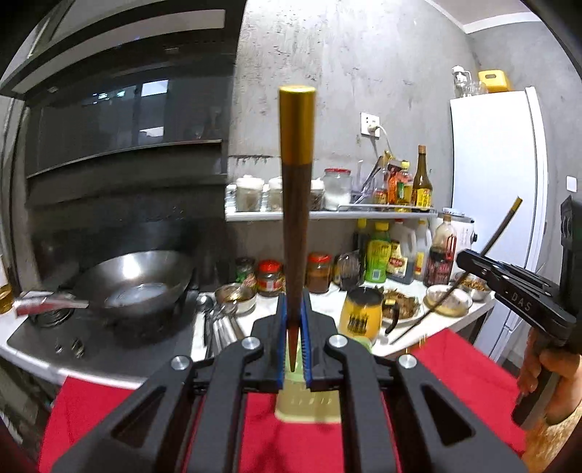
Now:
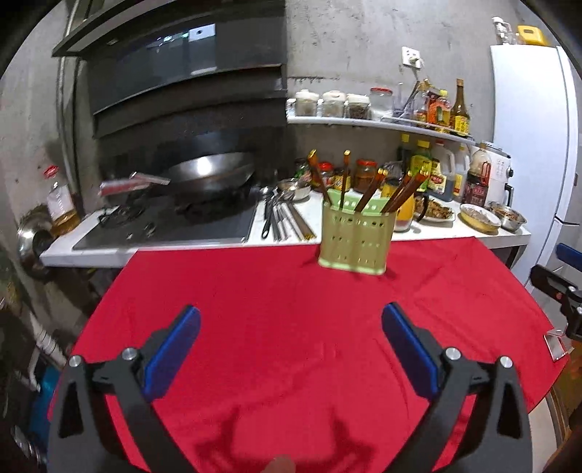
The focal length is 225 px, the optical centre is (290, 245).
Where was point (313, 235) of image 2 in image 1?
hidden
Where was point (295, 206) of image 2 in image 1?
[239, 321]
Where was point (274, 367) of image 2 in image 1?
out of view
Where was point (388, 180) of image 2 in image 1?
[351, 294]
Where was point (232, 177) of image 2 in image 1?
[162, 299]
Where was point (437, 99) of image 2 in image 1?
[397, 172]
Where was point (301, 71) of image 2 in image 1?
[245, 149]
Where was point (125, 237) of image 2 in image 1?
[55, 350]
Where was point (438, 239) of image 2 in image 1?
[410, 348]
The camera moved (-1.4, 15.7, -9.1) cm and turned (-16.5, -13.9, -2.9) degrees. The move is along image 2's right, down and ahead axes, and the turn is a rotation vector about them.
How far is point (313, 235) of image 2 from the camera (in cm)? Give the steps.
Match in image 1: hidden, so can't triangulate
Depth by eye ~ 55.7 cm
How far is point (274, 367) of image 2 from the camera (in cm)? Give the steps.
Match in image 1: out of view, so can't triangulate
Depth by eye ~ 26.6 cm
